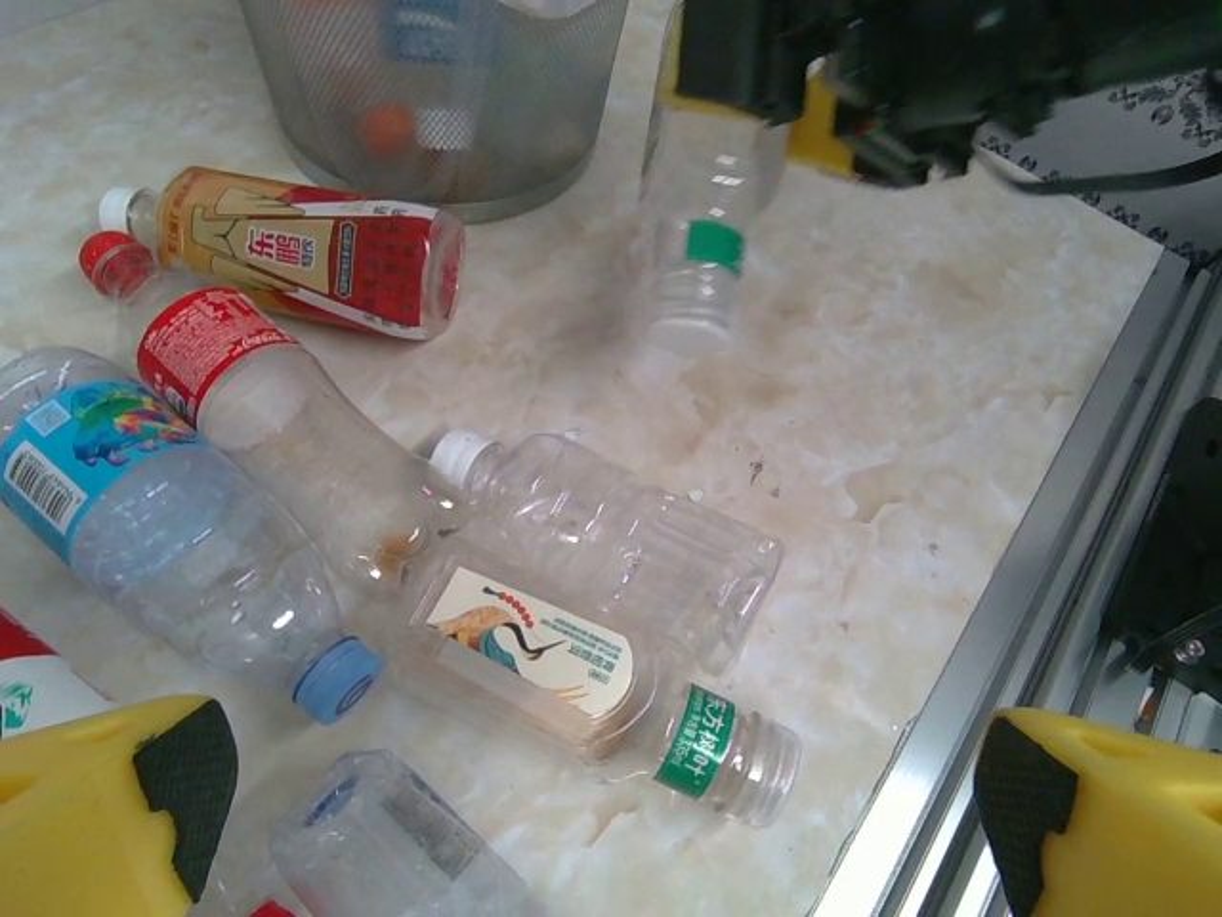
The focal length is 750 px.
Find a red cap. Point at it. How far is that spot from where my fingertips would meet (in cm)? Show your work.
Where the fingertips would meet: at (604, 739), depth: about 9.4 cm
Red cap: at (117, 262), depth: about 36.8 cm
Forward = object depth - fingertip depth = 36.8 - 9.4 = 27.4 cm
Right of the fingertips: about -23.9 cm
Down from the fingertips: about -13.4 cm
Straight-line distance = sqrt(forward^2 + right^2 + down^2) = sqrt(27.4^2 + (-23.9)^2 + (-13.4)^2) = 38.7 cm
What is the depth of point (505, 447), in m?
0.370
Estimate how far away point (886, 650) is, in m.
0.358
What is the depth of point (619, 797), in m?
0.308
